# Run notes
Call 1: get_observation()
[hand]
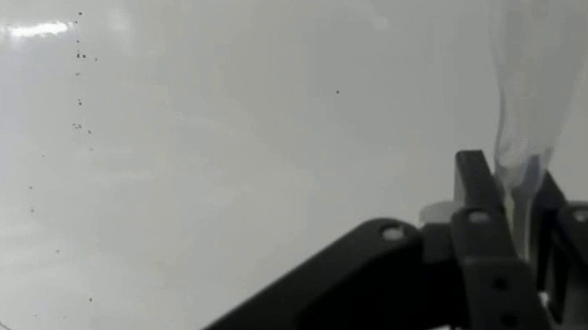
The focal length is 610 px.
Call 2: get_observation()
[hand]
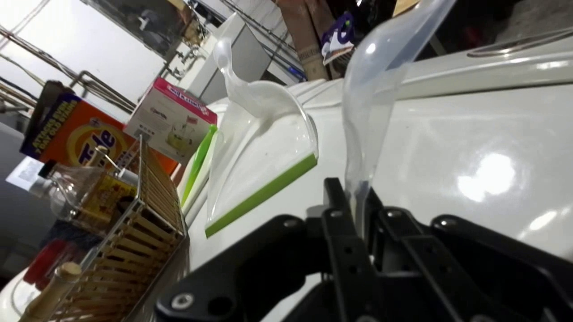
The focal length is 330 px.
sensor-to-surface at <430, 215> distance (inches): 7.9
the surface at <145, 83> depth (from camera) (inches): 83.0
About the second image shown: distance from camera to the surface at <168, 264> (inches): 18.9
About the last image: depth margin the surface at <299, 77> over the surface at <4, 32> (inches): 31.4
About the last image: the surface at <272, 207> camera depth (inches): 13.8
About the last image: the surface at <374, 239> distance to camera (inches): 5.3
